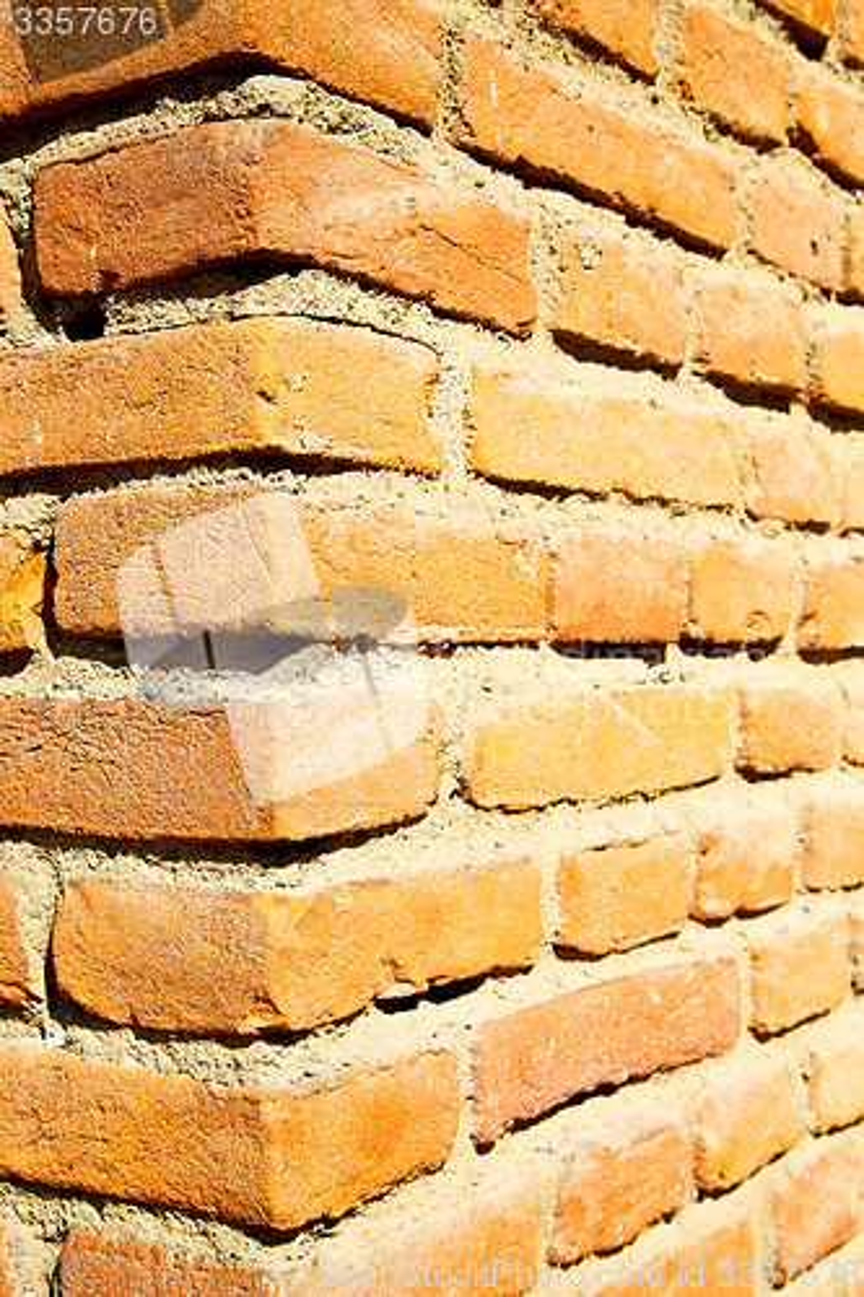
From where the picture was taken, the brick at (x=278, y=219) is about 75.4cm away.
